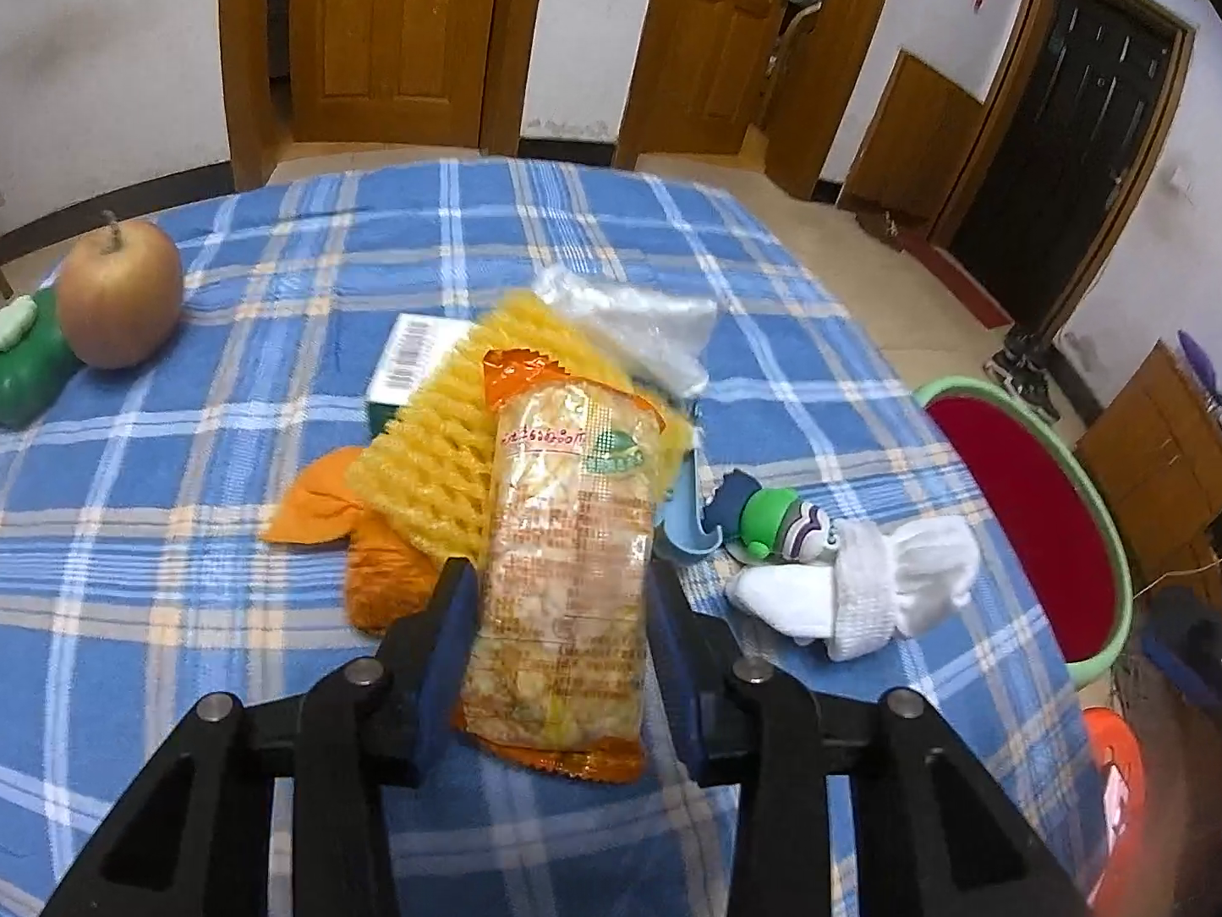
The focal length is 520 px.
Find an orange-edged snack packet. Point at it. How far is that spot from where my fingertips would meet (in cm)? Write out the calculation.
Where the fingertips would meet: at (564, 575), depth ≈ 13.1 cm
Orange-edged snack packet: at (560, 649), depth ≈ 10.8 cm
Forward = object depth − fingertip depth = 10.8 − 13.1 = -2.3 cm
Right of the fingertips ≈ -0.1 cm
Down from the fingertips ≈ 1.1 cm
Total distance = √(forward² + right² + down²) = √((-2.3)² + (-0.1)² + 1.1²) = 2.6 cm
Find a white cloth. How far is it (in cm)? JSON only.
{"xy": [898, 584], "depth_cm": 12.9}
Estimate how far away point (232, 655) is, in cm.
12.0
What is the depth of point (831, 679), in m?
0.145
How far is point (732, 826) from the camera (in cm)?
11.2
